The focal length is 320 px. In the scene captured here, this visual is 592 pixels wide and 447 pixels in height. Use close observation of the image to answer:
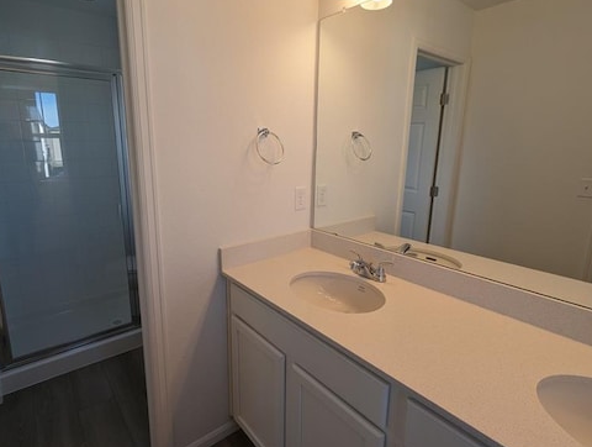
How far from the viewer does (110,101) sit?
7.60 feet

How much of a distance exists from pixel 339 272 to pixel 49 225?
226 centimetres

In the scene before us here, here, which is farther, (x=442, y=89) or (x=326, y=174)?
(x=326, y=174)

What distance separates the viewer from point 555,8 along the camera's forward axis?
3.43 feet

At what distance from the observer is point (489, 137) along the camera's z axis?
4.11 feet

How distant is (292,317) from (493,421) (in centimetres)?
58

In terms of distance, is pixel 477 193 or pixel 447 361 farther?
pixel 477 193

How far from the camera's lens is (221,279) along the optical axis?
1.48m

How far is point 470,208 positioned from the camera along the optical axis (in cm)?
134

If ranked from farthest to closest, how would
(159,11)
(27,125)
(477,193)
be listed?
(27,125)
(477,193)
(159,11)

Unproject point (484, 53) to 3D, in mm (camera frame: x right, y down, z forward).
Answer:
(662, -609, 1194)

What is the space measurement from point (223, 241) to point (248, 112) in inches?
23.0

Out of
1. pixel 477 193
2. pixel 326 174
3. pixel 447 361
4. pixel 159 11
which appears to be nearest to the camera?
pixel 447 361

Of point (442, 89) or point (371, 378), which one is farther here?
point (442, 89)

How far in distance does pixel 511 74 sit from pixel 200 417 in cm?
191

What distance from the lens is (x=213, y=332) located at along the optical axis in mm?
1515

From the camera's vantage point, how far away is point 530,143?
117 cm

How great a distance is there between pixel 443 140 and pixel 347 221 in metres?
0.60

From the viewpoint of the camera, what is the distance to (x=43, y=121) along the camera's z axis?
2158mm

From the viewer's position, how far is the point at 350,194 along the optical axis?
5.72 ft

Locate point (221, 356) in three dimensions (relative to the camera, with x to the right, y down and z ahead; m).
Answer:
(-0.37, 0.63, 1.57)

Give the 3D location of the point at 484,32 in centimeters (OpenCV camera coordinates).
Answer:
(66, -68, 118)

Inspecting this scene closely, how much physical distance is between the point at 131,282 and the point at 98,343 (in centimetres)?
47
